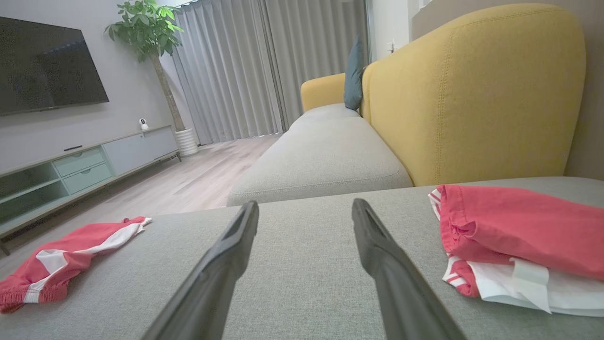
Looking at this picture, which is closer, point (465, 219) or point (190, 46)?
point (465, 219)

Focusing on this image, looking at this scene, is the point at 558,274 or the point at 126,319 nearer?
the point at 558,274

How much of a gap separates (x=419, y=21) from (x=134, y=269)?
1.78m

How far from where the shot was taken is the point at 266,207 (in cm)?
48.1

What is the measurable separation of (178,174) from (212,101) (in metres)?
1.85

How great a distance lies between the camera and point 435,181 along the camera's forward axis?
565 millimetres

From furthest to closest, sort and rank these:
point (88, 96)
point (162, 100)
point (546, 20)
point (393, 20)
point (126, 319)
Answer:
1. point (162, 100)
2. point (88, 96)
3. point (393, 20)
4. point (546, 20)
5. point (126, 319)

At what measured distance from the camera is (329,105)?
8.593 ft

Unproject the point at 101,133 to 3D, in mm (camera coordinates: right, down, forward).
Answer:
(-2136, -585, 2406)

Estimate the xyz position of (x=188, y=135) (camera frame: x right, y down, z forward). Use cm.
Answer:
(-163.6, -76.2, 331.8)

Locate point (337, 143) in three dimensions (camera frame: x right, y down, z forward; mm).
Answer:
(135, -176, 899)

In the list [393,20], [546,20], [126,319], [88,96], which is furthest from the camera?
[88,96]

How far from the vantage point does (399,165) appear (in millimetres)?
670

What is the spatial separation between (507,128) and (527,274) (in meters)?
0.41

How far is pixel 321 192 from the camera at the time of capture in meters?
0.64

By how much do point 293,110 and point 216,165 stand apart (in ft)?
5.67

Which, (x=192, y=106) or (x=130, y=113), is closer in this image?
(x=130, y=113)

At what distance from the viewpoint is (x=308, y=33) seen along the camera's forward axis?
3.26m

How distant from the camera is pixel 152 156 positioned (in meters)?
2.60

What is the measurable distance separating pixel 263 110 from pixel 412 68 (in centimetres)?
341.4

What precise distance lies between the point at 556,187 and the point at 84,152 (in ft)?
9.08

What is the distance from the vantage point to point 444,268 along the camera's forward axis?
0.788ft

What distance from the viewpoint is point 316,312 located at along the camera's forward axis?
0.735ft
